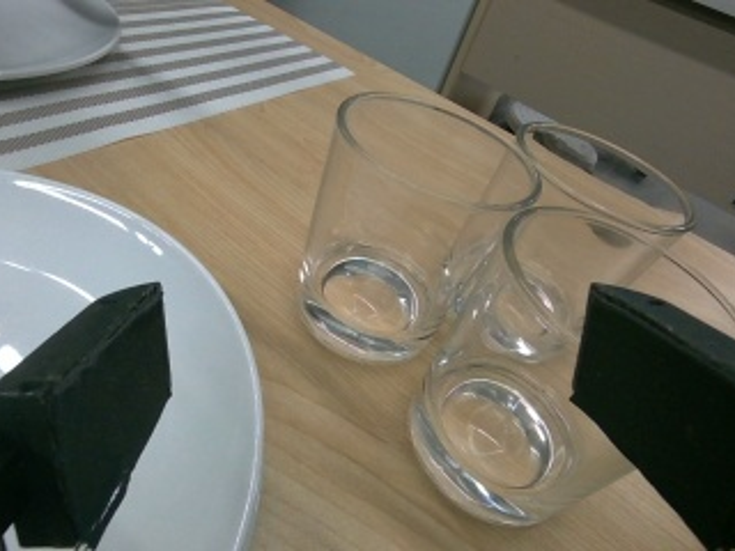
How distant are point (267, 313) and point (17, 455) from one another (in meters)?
0.15

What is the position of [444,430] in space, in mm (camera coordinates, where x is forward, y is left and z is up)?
(172, -26, -53)

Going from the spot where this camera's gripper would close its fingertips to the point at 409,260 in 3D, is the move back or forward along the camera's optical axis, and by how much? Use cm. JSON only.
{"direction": "forward", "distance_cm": 5.5}

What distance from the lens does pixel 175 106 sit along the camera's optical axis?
301 mm

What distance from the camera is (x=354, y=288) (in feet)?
0.60

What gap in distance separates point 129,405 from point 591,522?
0.18 meters

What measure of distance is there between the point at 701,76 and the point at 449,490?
1356 mm

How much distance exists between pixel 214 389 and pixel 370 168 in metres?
0.08

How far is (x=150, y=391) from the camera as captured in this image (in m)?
0.08

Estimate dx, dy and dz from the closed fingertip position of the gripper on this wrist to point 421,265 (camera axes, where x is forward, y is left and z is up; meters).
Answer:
(0.056, -0.018, 0.010)

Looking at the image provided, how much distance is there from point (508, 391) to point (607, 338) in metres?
0.05

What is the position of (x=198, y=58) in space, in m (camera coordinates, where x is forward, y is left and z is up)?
(0.360, 0.125, 0.161)

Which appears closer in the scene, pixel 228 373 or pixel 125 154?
pixel 228 373

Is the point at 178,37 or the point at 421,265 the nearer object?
the point at 421,265

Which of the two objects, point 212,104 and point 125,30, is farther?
point 125,30

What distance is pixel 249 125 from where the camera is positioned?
31.2cm

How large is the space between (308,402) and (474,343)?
0.07m

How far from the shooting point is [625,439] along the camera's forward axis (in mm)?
88

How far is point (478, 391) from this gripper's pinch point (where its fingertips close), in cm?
5.8

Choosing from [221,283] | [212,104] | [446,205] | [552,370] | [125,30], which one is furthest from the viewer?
[125,30]

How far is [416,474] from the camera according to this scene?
0.18 metres

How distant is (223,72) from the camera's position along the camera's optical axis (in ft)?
1.17

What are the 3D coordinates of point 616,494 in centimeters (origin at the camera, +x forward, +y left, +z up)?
(19.8, -9.5, -8.4)

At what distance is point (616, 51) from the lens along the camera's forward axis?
1.25 meters

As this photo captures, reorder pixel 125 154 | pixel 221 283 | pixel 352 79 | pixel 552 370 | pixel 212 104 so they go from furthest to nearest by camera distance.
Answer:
pixel 352 79
pixel 212 104
pixel 125 154
pixel 221 283
pixel 552 370

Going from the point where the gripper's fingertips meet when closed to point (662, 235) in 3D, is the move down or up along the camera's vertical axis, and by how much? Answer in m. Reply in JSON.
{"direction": "up", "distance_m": 0.020}

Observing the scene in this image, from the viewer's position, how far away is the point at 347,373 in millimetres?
197
